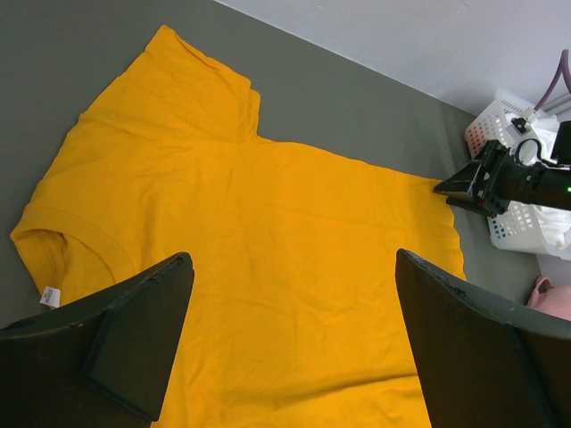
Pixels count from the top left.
the shirt at (268, 224) lateral side: Left
the shirt at (268, 224) camera distance: 17.1 inches
